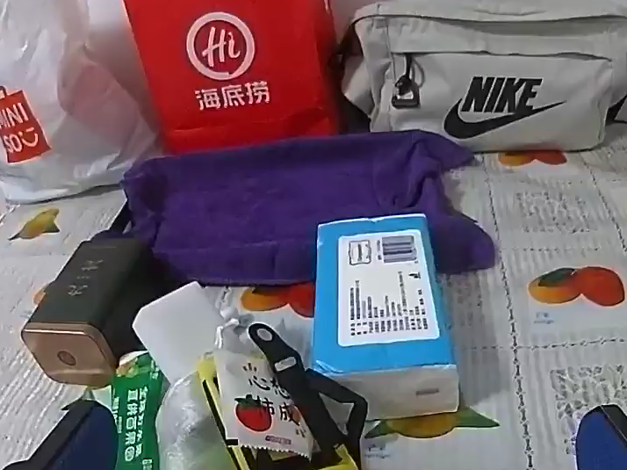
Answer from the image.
Input: How much is the width of the blue tissue pack, in centimetres? Spell it out.
Output: Nine centimetres
Input: Is the purple towel or the blue tissue pack the nearer one?
Output: The blue tissue pack
Input: How far is the white Nike bag near (490, 71) located from the blue tissue pack near (382, 321), in centimetres? Spell it out.
Output: Thirty-six centimetres
